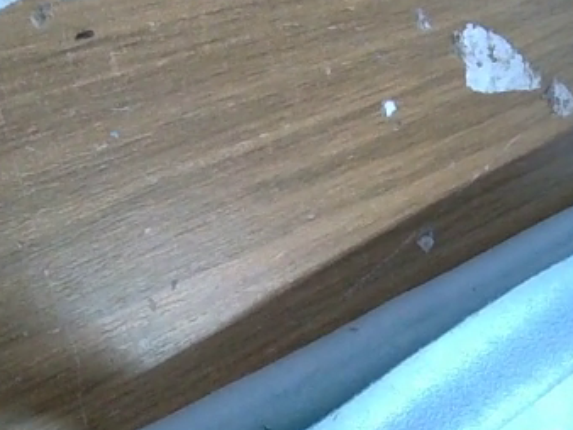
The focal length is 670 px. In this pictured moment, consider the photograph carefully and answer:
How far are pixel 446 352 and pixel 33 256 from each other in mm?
70

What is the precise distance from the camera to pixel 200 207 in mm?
102

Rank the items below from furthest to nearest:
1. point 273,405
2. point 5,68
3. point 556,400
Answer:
point 556,400 → point 273,405 → point 5,68

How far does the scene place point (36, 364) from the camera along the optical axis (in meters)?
0.089

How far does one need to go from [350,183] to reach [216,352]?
0.039m

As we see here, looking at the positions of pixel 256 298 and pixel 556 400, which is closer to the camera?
pixel 256 298

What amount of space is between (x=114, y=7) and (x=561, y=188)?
0.116m

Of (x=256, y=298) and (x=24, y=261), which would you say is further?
(x=256, y=298)

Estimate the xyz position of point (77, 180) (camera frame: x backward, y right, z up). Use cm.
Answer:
(-9.0, -2.9, 0.5)

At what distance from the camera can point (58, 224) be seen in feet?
0.292

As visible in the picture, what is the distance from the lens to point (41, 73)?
0.282 feet

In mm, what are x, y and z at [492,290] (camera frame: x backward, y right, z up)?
(-137, 42, -15)

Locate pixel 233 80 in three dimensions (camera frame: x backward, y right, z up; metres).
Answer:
(-0.104, -0.008, 0.021)

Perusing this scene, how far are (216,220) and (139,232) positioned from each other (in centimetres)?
1.3

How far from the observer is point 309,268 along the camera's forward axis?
0.384ft

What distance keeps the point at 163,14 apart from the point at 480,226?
83 mm

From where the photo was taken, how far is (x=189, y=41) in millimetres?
98

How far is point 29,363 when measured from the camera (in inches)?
3.47

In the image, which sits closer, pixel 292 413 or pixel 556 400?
pixel 292 413

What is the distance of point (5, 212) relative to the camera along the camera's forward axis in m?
0.085

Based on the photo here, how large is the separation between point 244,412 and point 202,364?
10mm

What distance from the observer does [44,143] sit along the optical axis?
8.7 centimetres

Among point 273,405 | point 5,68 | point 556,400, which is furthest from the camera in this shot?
point 556,400
